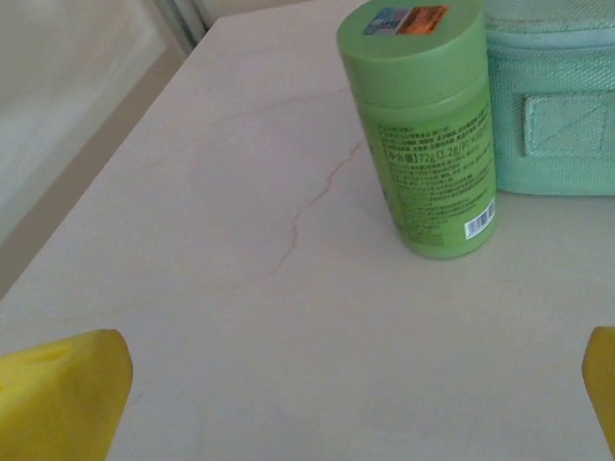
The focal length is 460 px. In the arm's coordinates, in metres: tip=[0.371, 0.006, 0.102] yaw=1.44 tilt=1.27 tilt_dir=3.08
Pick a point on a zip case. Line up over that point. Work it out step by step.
Zip case: at (601, 80)
Going straight down, the gripper lands: below the image
Gap right in the image ≈ 0.088 m
Gap up in the image ≈ 0.098 m
Image right, in the arm's axes = (cos(yaw), sin(yaw)) = (cos(1.44), sin(1.44)) = (0.130, 0.991)
Image up, in the arm's axes = (-sin(yaw), cos(yaw)) = (-0.991, 0.130)
Move = gap right * image right + gap up * image up = 0.088 * (0.130, 0.991) + 0.098 * (-0.991, 0.130) = (-0.086, 0.100) m
New position = tip + move = (0.371, 0.006) + (-0.086, 0.100) = (0.285, 0.106) m
Distance to move = sqrt((-0.086)^2 + 0.100^2) = 0.132 m
Lined up before the move (within 0.02 m)? 0.132 >= 0.02, so no
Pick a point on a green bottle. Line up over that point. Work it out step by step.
Green bottle: at (422, 127)
Going straight down, the gripper lands: below the image
Gap right in the image ≈ 0.022 m
Gap up in the image ≈ 0.081 m
Image right, in the arm's axes = (cos(yaw), sin(yaw)) = (cos(1.44), sin(1.44)) = (0.130, 0.991)
Image up, in the arm's axes = (-sin(yaw), cos(yaw)) = (-0.991, 0.130)
Move = gap right * image right + gap up * image up = 0.022 * (0.130, 0.991) + 0.081 * (-0.991, 0.130) = (-0.077, 0.032) m
New position = tip + move = (0.371, 0.006) + (-0.077, 0.032) = (0.294, 0.038) m
Distance to move = sqrt((-0.077)^2 + 0.032^2) = 0.083 m
Lined up before the move (within 0.02 m)? 0.083 >= 0.02, so no
